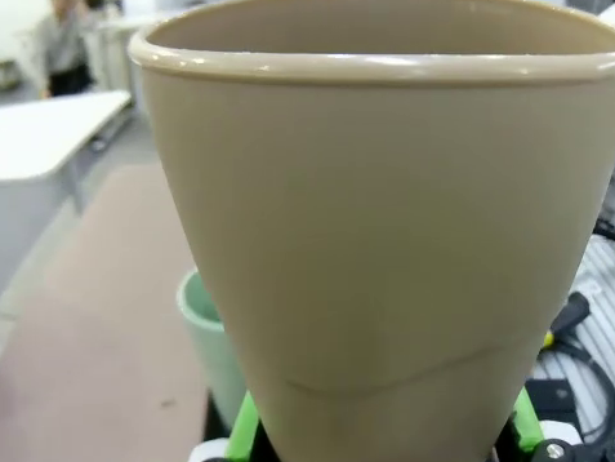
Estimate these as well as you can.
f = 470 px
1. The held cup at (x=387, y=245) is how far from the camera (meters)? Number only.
0.054
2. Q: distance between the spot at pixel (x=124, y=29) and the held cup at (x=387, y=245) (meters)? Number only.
3.551
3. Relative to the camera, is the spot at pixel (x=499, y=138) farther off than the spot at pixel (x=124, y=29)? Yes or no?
no
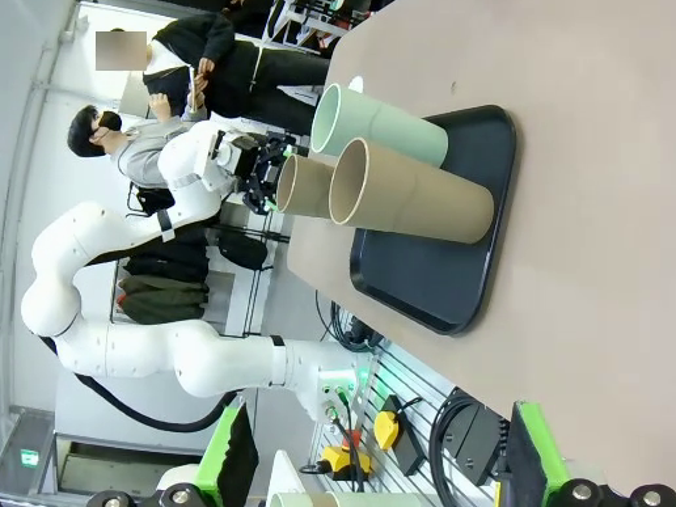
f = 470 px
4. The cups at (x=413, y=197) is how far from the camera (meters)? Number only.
0.440
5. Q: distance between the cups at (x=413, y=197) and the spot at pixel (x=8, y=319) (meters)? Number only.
4.497
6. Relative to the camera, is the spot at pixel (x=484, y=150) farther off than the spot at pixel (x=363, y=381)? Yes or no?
no
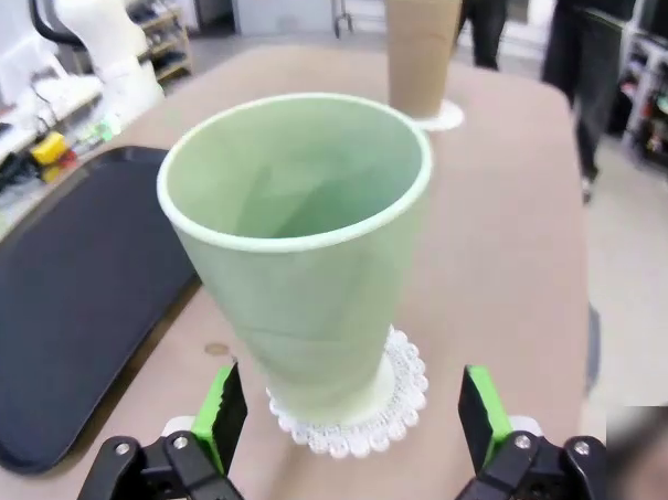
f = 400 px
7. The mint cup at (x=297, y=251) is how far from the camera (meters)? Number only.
0.097
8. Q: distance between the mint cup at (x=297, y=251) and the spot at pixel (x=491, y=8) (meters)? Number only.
2.047
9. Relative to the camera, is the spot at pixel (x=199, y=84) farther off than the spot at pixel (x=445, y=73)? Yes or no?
yes
